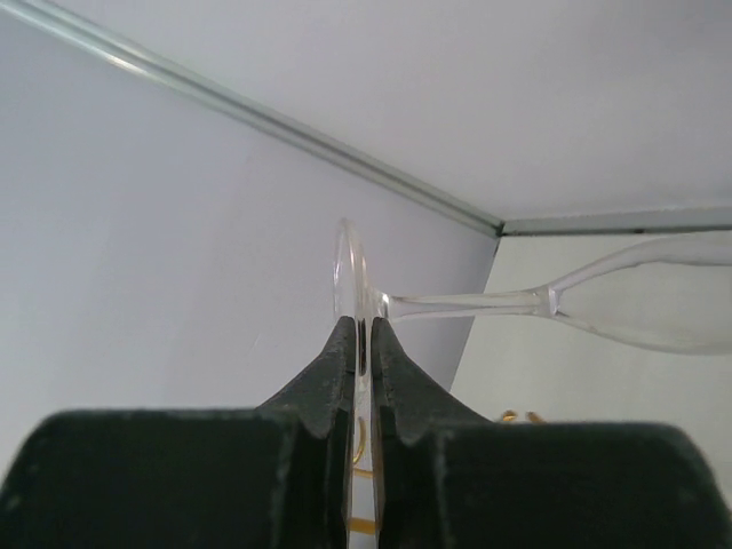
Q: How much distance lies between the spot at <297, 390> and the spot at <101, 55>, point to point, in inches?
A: Around 27.0 in.
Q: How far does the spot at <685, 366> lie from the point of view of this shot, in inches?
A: Around 17.5 in.
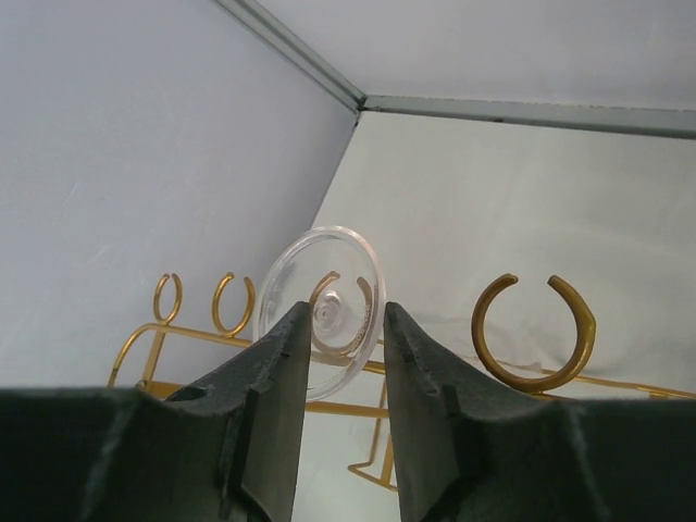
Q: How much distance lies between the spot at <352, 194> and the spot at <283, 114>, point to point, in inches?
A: Around 6.9 in.
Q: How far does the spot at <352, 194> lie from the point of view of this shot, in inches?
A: Around 26.8 in.
